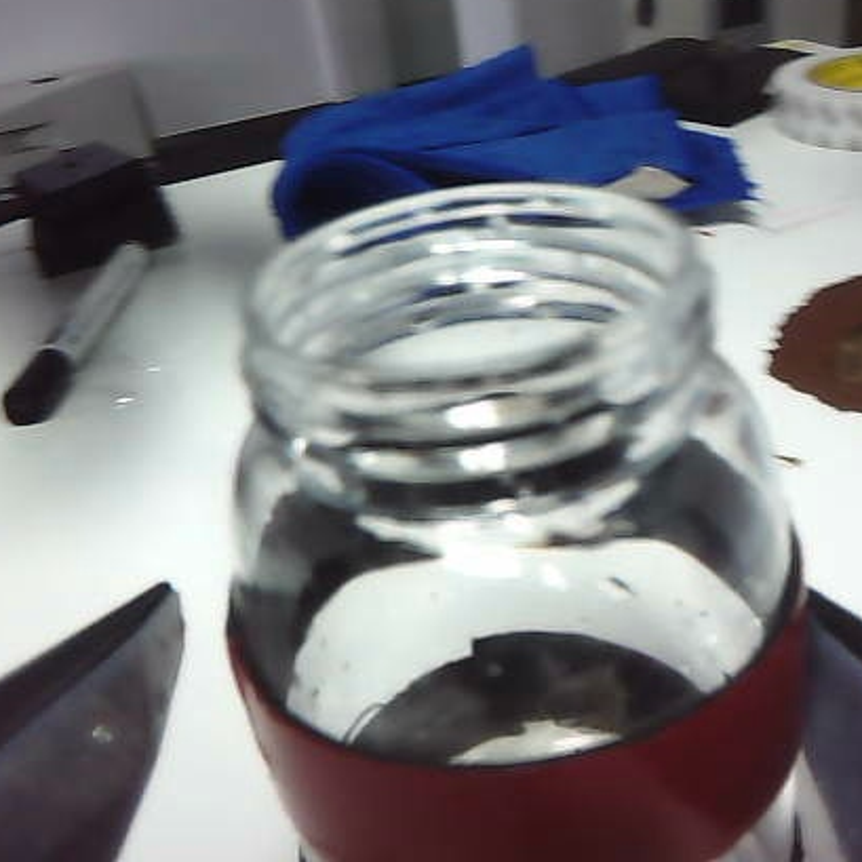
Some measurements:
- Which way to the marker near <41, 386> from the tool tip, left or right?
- Left.
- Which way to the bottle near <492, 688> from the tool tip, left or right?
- Right.
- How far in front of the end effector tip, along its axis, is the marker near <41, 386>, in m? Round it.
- About 0.22 m.
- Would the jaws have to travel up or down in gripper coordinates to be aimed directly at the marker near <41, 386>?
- Down.
